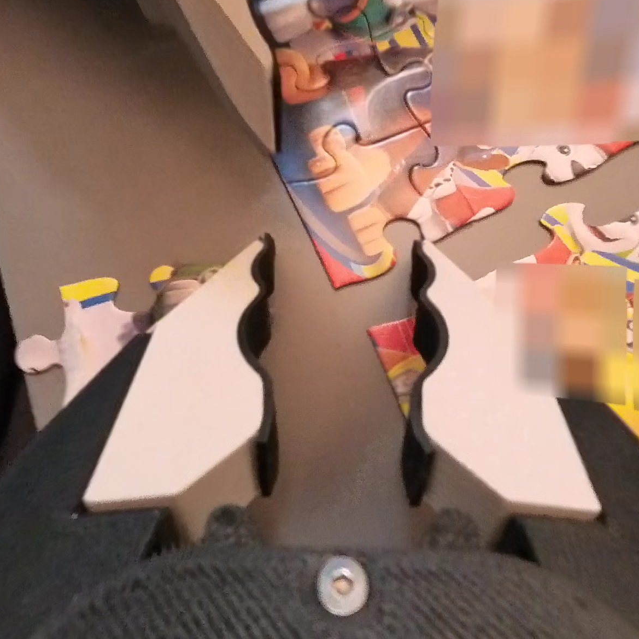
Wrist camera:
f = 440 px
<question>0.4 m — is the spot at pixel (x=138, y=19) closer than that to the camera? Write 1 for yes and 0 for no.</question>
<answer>1</answer>
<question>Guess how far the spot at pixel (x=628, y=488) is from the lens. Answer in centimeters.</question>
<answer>The camera is 6.4 cm from the spot at pixel (x=628, y=488).</answer>
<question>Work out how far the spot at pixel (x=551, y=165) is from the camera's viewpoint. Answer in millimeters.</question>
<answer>I'd say 161 mm.</answer>
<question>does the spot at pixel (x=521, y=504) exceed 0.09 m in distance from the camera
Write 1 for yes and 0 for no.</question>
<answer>0</answer>
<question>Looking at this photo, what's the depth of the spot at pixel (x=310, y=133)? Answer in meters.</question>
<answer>Depth: 0.167 m.</answer>
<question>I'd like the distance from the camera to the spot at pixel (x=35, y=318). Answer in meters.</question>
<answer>Looks like 0.160 m.</answer>
